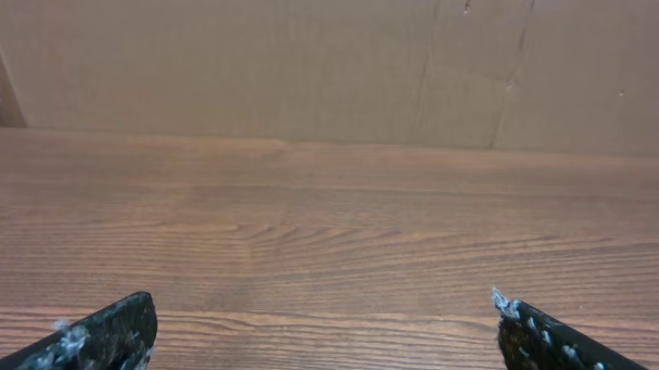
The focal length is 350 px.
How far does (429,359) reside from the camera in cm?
27.0

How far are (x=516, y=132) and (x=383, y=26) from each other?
0.998ft

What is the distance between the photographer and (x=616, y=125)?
61.8 cm

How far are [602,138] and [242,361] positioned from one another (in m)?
0.706

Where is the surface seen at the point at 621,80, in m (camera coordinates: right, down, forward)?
(0.488, -0.174, 0.581)

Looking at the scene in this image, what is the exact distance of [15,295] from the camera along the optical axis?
30.7 cm

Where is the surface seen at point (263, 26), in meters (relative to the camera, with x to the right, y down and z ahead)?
(-0.102, -0.245, 0.547)

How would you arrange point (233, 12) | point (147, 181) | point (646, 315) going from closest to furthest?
point (646, 315) → point (147, 181) → point (233, 12)

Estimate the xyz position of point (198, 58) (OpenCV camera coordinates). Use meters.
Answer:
(-0.212, -0.205, 0.571)

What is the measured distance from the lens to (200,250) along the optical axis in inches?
14.47

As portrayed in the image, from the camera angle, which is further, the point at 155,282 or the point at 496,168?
the point at 496,168

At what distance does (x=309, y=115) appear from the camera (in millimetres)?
616

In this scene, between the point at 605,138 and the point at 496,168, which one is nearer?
the point at 496,168

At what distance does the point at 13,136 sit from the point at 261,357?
2.015 ft

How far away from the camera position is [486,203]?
1.546 feet

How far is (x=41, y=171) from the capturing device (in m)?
0.491

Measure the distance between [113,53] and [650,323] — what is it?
765 millimetres

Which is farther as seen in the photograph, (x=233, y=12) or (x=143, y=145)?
(x=143, y=145)

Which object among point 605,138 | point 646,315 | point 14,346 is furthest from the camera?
point 605,138

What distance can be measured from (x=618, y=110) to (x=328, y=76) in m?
0.508

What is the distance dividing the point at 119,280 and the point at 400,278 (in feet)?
0.868

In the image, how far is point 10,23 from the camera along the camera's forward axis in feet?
1.811

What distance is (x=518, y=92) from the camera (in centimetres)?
59.3
